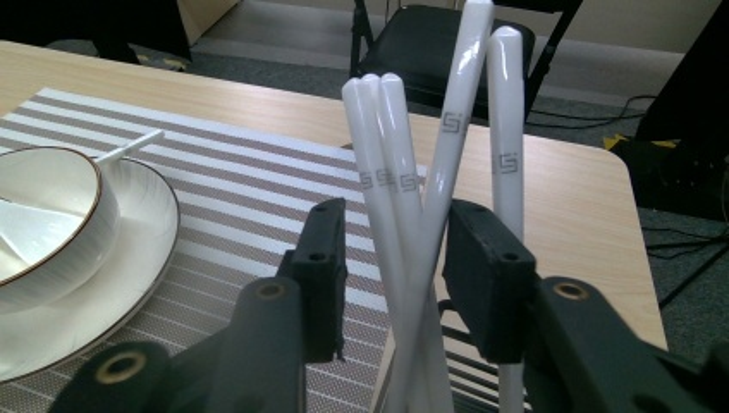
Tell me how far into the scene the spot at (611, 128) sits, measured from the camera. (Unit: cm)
139.1

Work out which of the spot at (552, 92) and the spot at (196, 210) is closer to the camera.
spot at (196, 210)

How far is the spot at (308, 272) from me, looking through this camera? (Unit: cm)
7.7

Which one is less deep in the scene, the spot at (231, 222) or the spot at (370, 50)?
spot at (231, 222)

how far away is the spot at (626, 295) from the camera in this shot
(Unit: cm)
27.4

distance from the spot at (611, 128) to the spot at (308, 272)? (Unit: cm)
164.5

